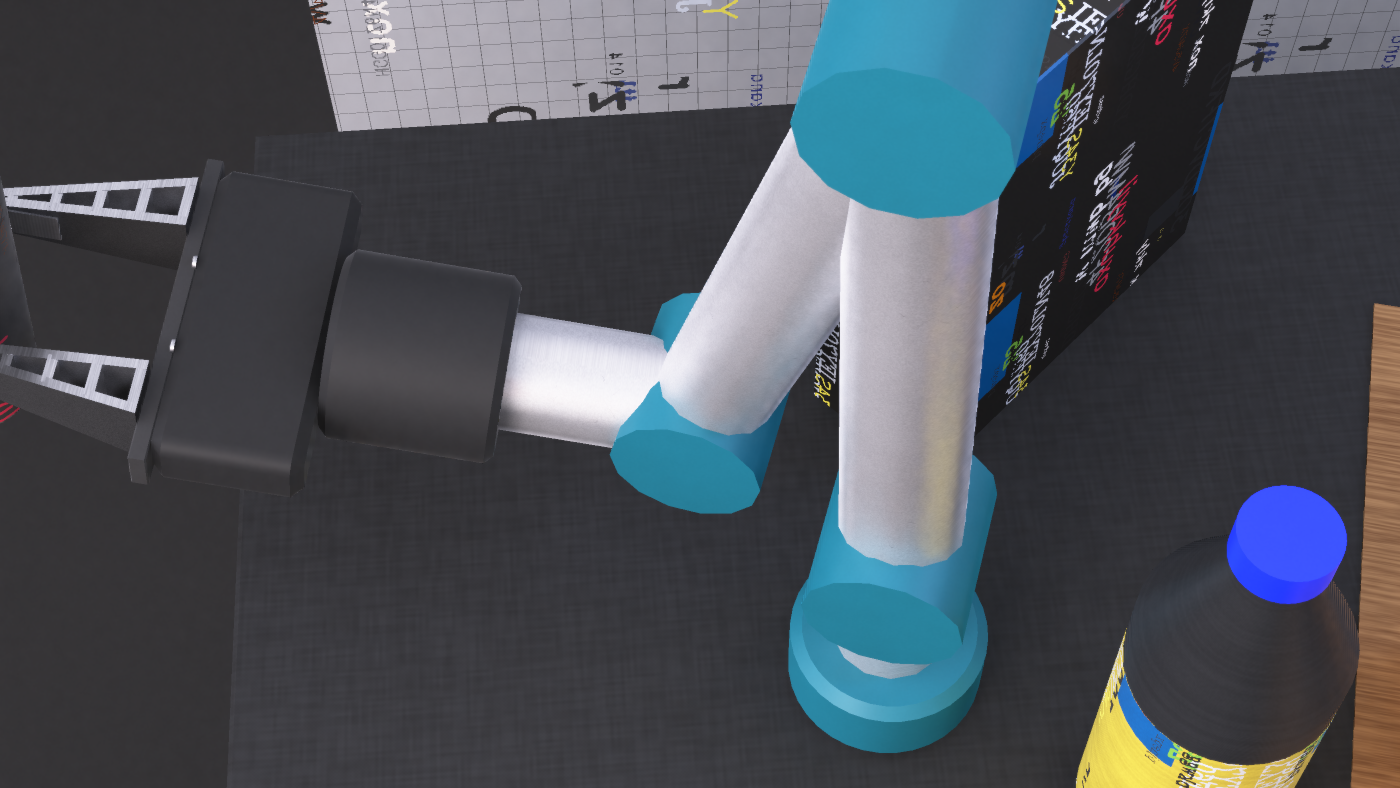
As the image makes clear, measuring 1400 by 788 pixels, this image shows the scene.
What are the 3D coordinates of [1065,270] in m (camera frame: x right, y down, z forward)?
(0.135, -0.046, 0.826)

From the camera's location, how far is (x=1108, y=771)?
0.722 m

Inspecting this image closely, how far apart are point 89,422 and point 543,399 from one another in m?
0.151

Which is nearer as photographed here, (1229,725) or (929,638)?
(1229,725)

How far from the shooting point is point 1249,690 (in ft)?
2.095

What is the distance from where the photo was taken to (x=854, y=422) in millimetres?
651

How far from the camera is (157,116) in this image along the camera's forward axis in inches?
80.52

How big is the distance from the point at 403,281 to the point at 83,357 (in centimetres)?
10.8

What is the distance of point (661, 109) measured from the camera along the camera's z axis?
4.351 feet

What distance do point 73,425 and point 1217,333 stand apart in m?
0.441

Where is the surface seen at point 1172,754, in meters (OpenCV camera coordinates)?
(0.142, 0.109, 0.674)

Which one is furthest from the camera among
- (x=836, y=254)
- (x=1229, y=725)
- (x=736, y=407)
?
(x=736, y=407)

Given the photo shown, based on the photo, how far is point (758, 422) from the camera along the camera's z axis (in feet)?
2.438

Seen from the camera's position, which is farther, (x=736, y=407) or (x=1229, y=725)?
(x=736, y=407)

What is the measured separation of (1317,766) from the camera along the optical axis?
79.4 centimetres

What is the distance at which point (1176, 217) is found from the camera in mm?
895

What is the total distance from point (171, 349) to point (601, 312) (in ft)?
0.675

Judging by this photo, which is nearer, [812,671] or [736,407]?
[736,407]

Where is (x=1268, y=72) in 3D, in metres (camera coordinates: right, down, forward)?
(0.339, -0.192, 1.337)

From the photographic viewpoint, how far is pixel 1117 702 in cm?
69.5

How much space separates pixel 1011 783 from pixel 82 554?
118.1 centimetres

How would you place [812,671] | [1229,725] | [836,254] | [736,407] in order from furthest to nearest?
[812,671]
[736,407]
[1229,725]
[836,254]

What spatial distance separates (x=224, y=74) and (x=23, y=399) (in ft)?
4.510
